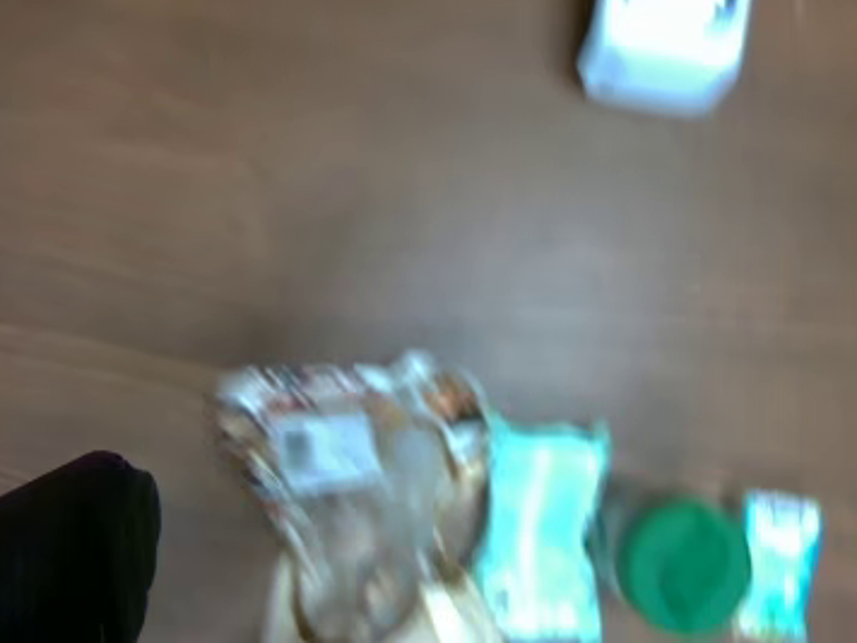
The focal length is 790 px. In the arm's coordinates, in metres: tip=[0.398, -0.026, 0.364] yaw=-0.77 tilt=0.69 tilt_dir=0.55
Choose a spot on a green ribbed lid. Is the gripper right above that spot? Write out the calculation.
Green ribbed lid: at (684, 555)
Spot straight below the gripper: (379, 403)
Offset right in the picture ≈ 0.150 m
Offset up in the picture ≈ -0.070 m
Picture right, in the arm's axes = (cos(yaw), sin(yaw)) = (cos(-0.77), sin(-0.77)) = (0.718, -0.696)
Picture up, in the arm's axes = (-sin(yaw), cos(yaw)) = (0.696, 0.718)
Move = offset right × picture right + offset up × picture up = 0.150 × (0.718, -0.696) + (-0.070) × (0.696, 0.718) = (0.059, -0.155) m
Target = tip + move = (0.398, -0.026) + (0.059, -0.155) = (0.457, -0.181) m
Length of the move = √(0.059² + (-0.155)²) = 0.166 m
Lined up (within 0.02 m)? 0.166 ≥ 0.02, so no
